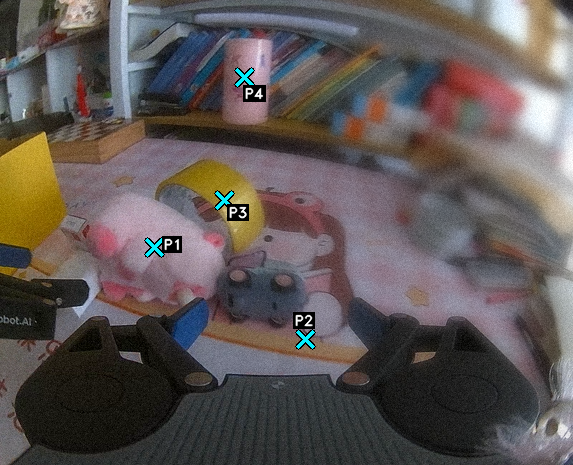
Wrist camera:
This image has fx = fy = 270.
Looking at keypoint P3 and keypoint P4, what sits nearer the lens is keypoint P3.
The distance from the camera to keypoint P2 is 18.1 cm.
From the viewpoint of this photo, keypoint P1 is 15.8 cm away.
